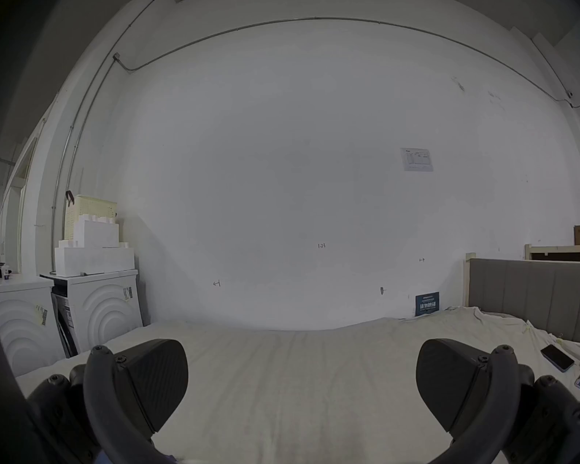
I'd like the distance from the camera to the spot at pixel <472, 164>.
Approximately 105.5 cm.
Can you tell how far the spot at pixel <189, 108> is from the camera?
Approximately 133.5 cm.
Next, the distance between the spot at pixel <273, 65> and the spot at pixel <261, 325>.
Approximately 187.0 cm.
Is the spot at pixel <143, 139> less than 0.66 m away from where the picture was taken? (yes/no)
No.
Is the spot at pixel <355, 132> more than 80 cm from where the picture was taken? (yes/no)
Yes.
